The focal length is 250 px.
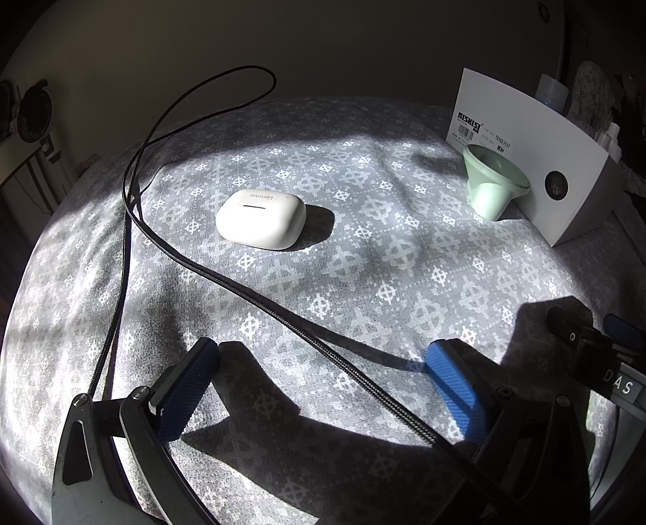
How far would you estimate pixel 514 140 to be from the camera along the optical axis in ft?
0.543

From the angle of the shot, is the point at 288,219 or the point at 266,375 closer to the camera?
the point at 266,375

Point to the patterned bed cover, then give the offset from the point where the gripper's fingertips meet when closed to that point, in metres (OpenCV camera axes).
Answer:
[363, 250], offset (0.027, -0.047, 0.010)

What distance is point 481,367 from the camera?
98 mm

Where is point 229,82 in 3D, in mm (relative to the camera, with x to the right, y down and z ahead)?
(-129, -281, 281)

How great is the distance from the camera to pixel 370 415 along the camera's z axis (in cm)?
8.9

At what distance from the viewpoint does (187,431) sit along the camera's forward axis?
3.17 inches

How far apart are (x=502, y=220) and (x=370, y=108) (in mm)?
253

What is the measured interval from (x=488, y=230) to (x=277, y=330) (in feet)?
0.550

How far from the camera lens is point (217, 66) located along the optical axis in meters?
0.251

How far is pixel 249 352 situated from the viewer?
0.105 metres

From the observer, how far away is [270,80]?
0.972 feet

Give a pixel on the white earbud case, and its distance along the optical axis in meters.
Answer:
(260, 220), 0.131 meters

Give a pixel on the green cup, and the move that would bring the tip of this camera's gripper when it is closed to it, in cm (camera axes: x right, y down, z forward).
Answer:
(490, 187), offset (12.6, -9.6, 1.3)

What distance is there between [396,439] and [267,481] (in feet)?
0.177

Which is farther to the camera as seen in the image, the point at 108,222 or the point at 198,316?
the point at 108,222

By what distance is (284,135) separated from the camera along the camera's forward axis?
0.235 meters

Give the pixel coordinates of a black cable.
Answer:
(226, 284)

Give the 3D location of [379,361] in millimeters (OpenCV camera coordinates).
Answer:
(27, 39, 103)

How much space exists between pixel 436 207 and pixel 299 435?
171mm

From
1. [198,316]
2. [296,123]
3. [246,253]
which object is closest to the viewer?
[198,316]
